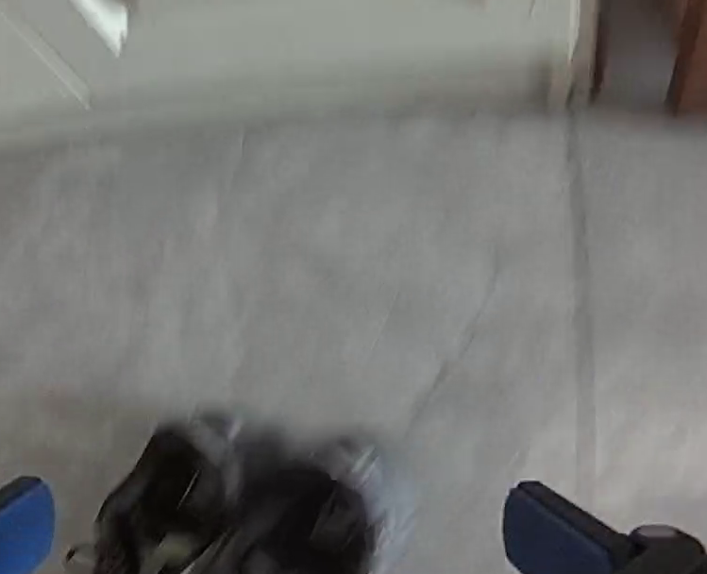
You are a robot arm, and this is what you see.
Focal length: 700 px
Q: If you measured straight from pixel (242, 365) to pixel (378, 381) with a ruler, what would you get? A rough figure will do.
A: approximately 11 cm
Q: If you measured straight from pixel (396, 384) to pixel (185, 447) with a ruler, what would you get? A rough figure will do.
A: approximately 19 cm
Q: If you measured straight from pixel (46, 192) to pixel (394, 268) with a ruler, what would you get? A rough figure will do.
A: approximately 38 cm
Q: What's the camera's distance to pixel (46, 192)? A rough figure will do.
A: approximately 69 cm
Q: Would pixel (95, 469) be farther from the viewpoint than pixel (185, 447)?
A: yep
